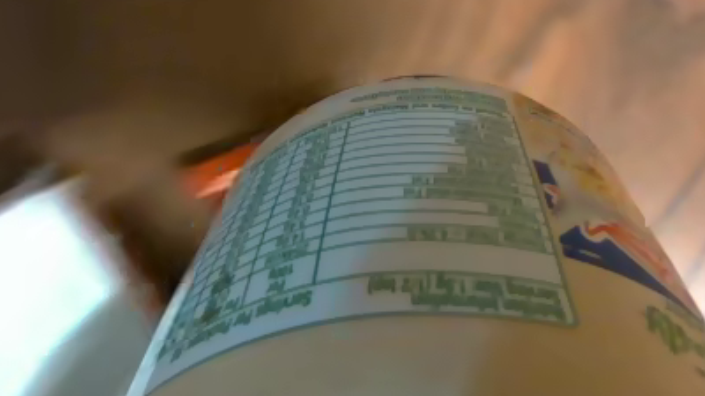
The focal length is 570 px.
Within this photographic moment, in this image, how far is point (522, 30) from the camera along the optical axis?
17.6 cm

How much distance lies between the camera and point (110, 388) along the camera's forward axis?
16.9cm

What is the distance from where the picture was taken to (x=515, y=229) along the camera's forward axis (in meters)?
0.061

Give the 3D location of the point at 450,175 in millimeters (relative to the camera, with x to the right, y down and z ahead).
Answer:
(12, -3, 68)

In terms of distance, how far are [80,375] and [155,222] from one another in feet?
0.154

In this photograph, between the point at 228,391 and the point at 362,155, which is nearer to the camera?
the point at 228,391

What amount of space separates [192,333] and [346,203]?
2.2 cm

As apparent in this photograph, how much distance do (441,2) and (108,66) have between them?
0.099m

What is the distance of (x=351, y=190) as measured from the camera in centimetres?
6.9

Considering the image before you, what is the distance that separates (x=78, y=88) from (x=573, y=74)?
0.491 feet

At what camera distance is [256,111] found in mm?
175

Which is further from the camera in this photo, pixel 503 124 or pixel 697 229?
pixel 697 229

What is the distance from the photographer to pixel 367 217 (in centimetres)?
6.4

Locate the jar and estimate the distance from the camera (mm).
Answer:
(420, 242), 59 mm

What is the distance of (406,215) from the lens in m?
0.063

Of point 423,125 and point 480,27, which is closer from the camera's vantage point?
point 423,125

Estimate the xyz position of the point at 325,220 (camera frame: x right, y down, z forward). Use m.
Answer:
(-0.003, 0.003, 0.066)

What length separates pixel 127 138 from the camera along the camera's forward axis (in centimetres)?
17.4
